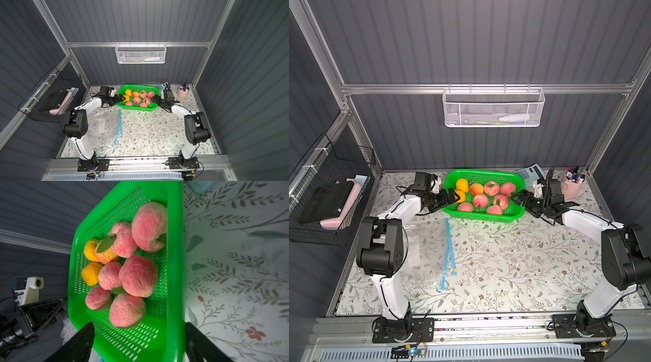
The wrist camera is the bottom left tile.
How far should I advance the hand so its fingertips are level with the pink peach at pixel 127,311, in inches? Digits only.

2.2

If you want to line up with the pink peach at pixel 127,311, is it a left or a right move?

left

